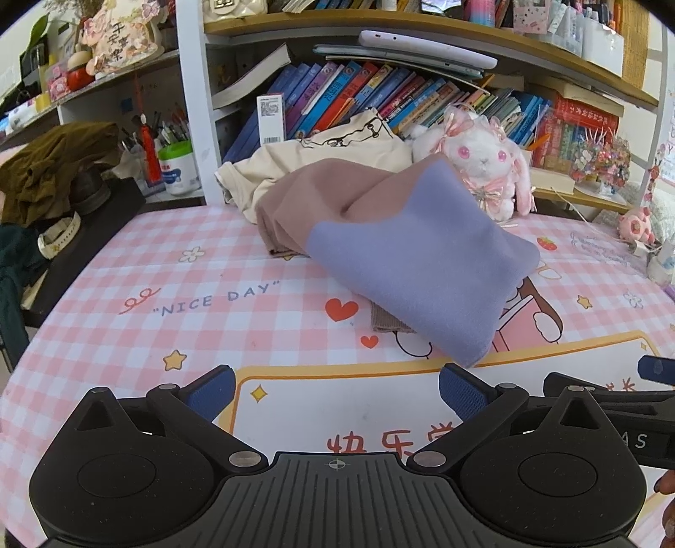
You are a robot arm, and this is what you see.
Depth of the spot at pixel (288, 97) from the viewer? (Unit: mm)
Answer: Somewhere near 488 millimeters.
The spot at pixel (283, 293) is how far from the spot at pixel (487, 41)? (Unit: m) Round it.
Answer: Around 0.56 meters, point to point.
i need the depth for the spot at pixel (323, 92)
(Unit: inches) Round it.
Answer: About 19 inches.
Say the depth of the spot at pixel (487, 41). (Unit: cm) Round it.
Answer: I'd say 39 centimeters.
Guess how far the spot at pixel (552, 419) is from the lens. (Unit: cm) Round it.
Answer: 7 centimeters.
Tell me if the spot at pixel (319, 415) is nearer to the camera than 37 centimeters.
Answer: yes
